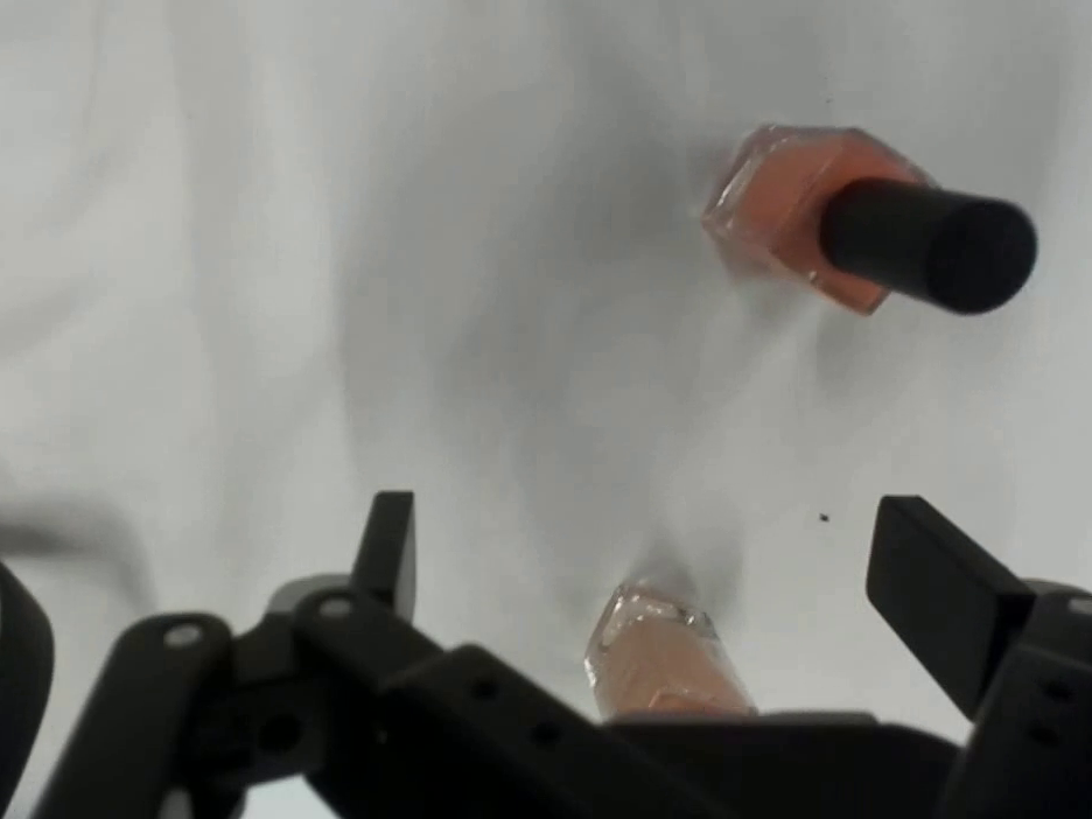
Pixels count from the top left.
A gripper closing on the black cap at 931,245 needs an opening of about 17 mm.
The actual length of the black cap at 931,245 is close to 37 mm.
Going straight from the small peach bottle at 665,667 to the orange bottle at 790,200 covers 110 mm.
Between the orange bottle at 790,200 and the small peach bottle at 665,667, the one more in the foreground is the orange bottle.
In this image, the depth of the black cap at 931,245 is roughly 127 mm.
